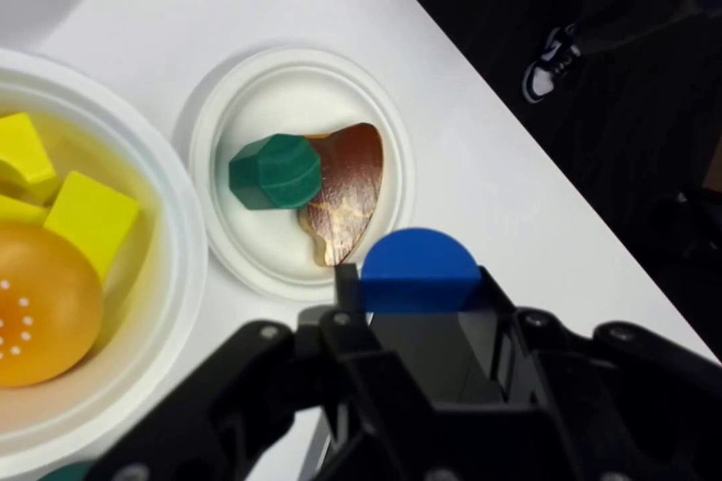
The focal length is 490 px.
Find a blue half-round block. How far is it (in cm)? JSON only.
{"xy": [420, 263], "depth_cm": 15.7}
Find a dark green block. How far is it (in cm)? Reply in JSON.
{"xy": [279, 173], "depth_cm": 25.0}
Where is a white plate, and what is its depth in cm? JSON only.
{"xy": [265, 248], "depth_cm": 29.0}
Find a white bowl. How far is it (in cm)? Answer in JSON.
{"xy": [186, 268], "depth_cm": 21.7}
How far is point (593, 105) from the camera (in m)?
1.71
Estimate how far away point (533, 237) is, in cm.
41.2
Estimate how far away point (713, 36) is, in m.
2.11
